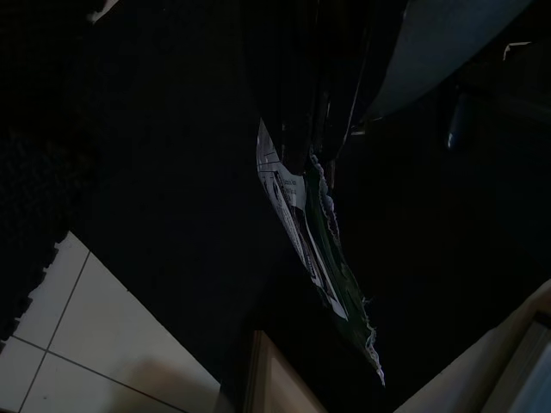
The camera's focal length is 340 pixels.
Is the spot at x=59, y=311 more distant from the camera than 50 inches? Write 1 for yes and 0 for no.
0
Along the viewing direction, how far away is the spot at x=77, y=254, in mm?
683 millimetres
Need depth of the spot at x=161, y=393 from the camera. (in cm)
72.5 centimetres
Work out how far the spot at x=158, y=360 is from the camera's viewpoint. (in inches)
28.2 inches
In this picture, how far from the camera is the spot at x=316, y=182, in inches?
3.7 inches
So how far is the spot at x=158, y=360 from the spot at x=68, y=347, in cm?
19.2 centimetres
